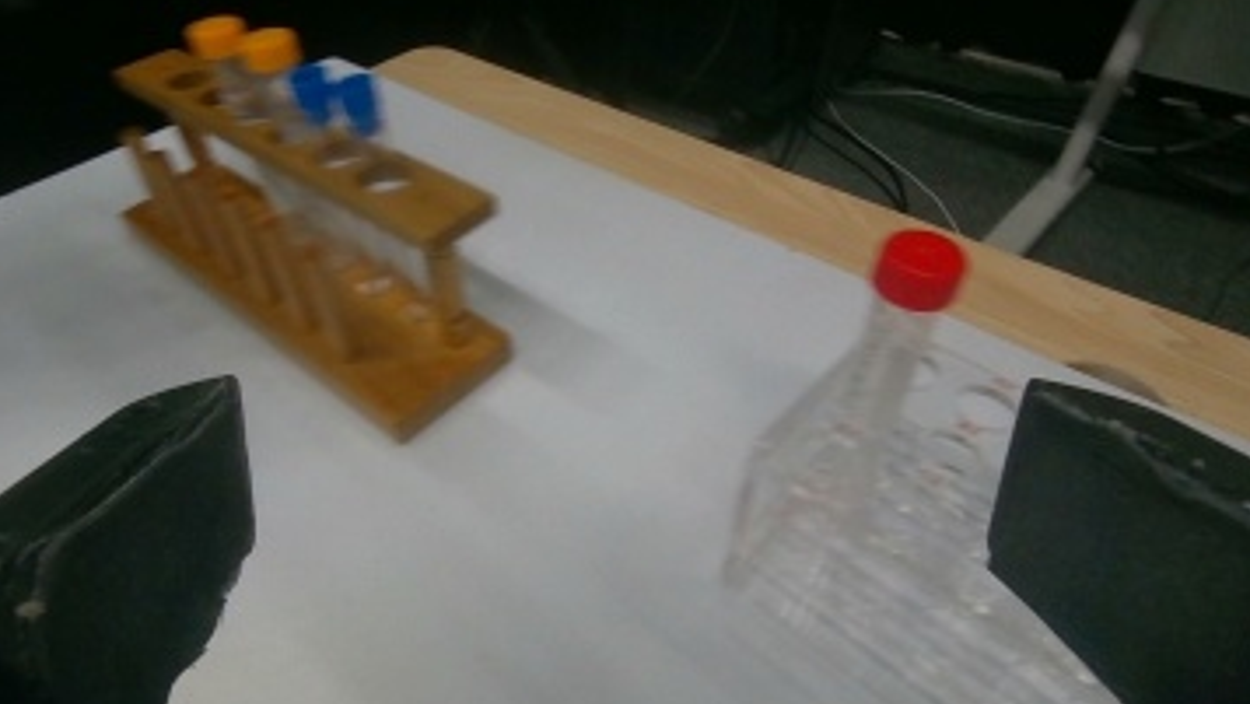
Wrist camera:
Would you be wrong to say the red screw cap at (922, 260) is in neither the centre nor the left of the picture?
No.

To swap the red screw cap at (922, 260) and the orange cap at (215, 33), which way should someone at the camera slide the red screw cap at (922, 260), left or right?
Left.

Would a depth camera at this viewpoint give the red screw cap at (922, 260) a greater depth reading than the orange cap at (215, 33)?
No.

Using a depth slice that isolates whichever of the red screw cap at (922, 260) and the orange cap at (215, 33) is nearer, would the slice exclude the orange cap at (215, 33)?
Yes.

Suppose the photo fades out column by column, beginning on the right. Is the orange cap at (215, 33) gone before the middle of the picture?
No.

